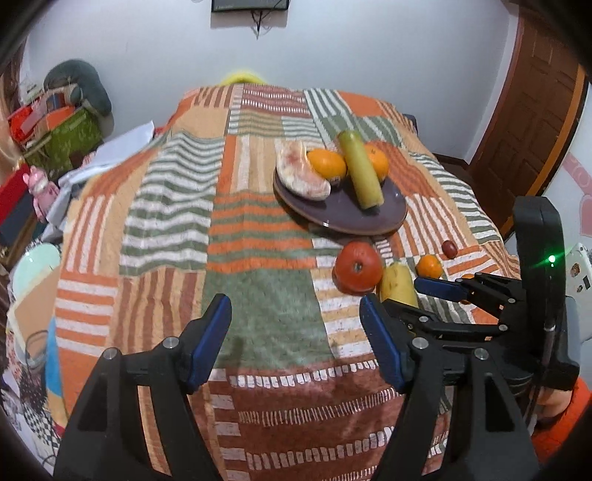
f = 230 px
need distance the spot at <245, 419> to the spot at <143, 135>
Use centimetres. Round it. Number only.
82
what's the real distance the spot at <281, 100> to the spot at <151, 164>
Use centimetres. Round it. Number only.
39
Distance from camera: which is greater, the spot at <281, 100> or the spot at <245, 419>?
spot at <281, 100>
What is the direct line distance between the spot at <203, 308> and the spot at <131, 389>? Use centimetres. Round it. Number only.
14
